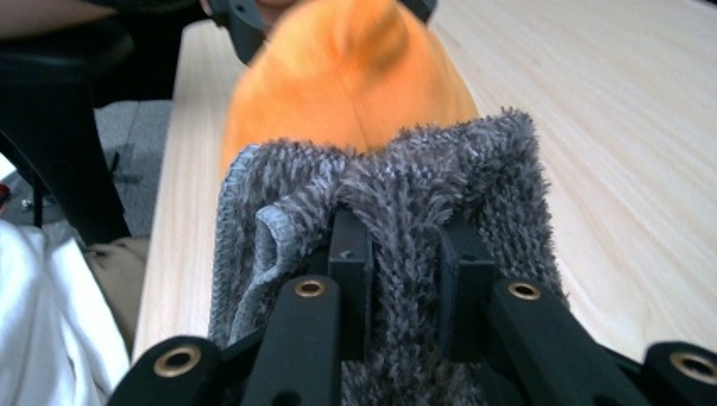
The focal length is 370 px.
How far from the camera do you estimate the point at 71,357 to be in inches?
9.54

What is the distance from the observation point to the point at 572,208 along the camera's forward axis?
0.229 m

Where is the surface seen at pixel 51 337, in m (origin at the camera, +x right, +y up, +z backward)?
(-0.204, -0.089, -0.243)

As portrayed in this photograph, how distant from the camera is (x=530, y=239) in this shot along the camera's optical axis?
3.57 inches

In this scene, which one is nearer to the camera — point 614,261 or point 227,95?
point 614,261

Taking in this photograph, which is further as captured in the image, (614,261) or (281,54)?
(614,261)

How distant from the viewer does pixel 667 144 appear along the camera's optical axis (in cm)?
26.5

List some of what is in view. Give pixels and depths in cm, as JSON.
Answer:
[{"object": "grey cloth", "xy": [406, 220], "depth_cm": 8.3}]

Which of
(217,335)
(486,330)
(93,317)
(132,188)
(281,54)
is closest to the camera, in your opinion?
(486,330)

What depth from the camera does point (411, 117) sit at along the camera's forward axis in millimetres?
131

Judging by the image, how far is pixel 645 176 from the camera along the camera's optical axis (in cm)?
24.5

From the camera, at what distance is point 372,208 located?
85mm

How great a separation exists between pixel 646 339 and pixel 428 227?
0.162 meters

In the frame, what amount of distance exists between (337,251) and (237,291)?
3.9cm

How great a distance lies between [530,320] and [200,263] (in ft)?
0.646

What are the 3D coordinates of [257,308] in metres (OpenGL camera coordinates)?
(-0.024, -0.026, -0.089)

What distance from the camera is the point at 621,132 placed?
27.8 centimetres

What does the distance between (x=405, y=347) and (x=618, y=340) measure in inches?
5.89
